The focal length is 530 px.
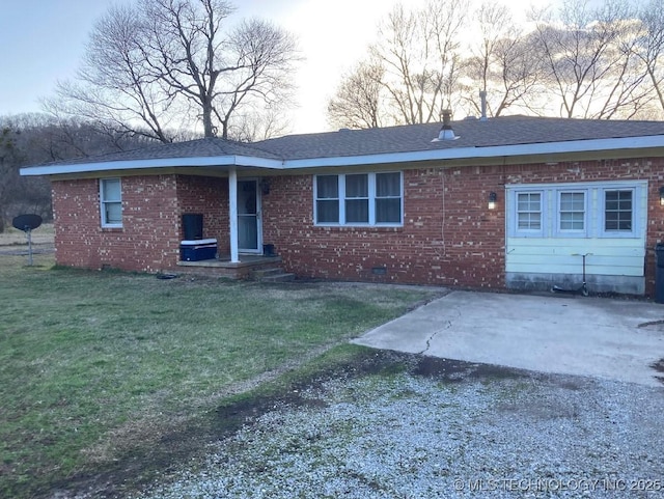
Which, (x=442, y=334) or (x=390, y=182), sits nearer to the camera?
(x=442, y=334)

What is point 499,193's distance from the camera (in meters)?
10.1

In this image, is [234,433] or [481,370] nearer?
[234,433]

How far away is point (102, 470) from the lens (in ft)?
10.5

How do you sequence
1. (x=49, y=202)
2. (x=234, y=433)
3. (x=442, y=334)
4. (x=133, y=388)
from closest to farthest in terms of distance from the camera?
1. (x=234, y=433)
2. (x=133, y=388)
3. (x=442, y=334)
4. (x=49, y=202)

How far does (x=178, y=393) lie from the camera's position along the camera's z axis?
4.52m

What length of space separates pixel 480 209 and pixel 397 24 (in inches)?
1024

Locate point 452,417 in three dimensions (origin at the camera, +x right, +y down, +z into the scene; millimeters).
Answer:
(893, 1242, 3951)

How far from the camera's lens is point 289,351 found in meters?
5.82

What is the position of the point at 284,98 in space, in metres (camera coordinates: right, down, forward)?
(-3.21, -10.31, 36.41)

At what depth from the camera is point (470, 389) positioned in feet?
15.0

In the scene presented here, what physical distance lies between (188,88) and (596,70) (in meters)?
23.8

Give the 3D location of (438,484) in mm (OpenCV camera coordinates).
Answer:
(592, 1311, 2977)

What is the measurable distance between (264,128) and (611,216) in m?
33.0

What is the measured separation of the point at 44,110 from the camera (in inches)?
1254

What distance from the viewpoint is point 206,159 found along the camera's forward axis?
36.1ft

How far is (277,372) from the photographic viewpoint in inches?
199

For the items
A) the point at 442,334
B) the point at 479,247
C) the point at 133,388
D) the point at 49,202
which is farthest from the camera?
the point at 49,202

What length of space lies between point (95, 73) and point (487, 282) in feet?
97.8

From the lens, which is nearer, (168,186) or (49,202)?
(168,186)

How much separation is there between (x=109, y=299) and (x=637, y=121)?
35.2ft

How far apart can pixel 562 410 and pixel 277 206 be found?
30.8ft

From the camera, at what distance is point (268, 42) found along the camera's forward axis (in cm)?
3588
